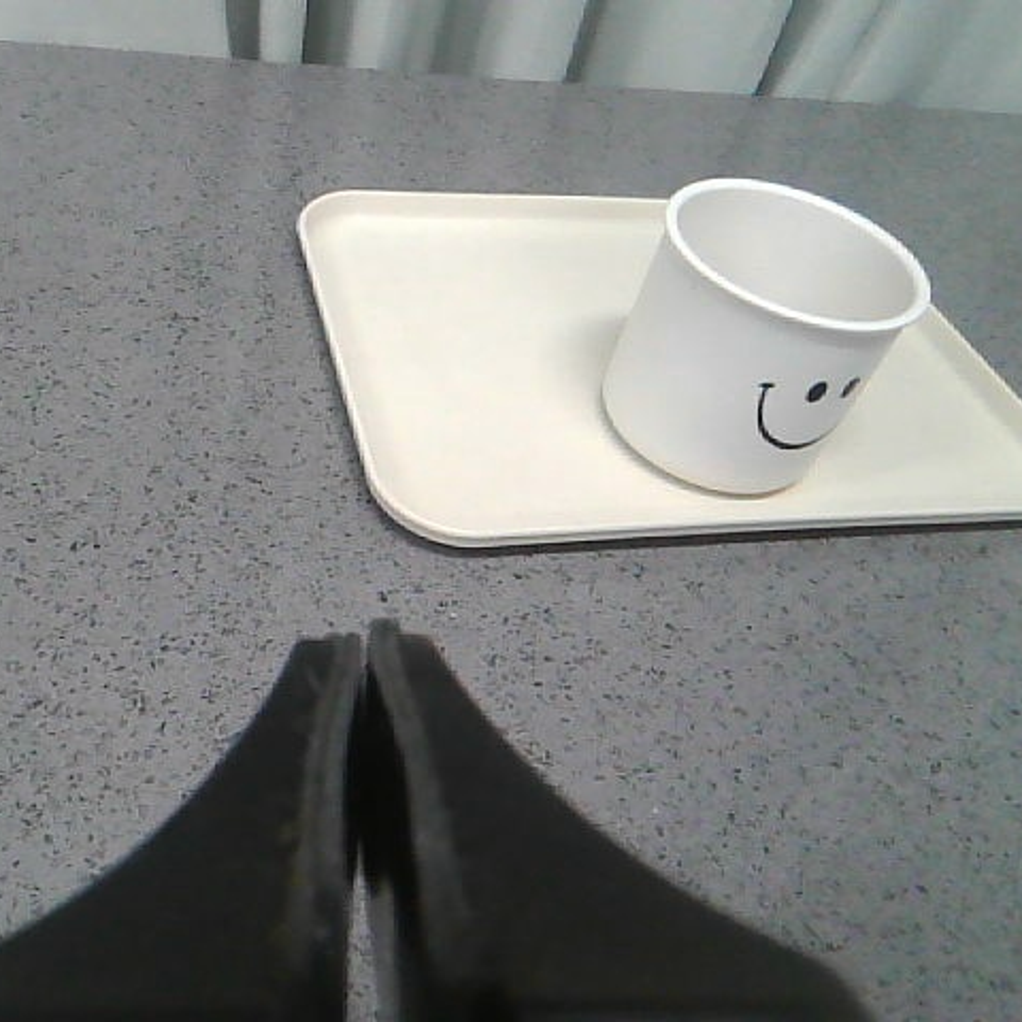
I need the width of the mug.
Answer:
Around 3.2 inches.
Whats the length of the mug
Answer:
Around 4.6 inches.
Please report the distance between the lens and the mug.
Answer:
Around 13.5 inches.
